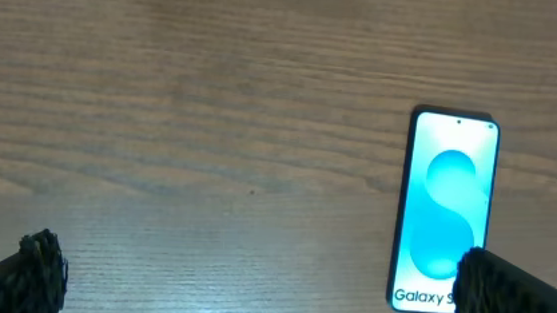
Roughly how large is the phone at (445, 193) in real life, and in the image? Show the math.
Physical size ≈ 16.0 cm
Opposite edges: (430, 312), (457, 111)
Apparent size = √((457 − 430)² + (312 − 111)²) = 203 px
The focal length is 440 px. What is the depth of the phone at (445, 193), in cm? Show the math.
Distance from the camera = focal length × physical size ÷ apparent size = 440 × 16.0 ÷ 203 = 34.7 cm
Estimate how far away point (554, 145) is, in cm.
37.0
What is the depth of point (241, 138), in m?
0.321
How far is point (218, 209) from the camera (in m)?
0.318
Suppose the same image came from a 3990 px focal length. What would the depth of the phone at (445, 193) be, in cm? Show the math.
Distance from the camera = focal length × physical size ÷ apparent size = 3990 × 16.0 ÷ 203 = 314.5 cm
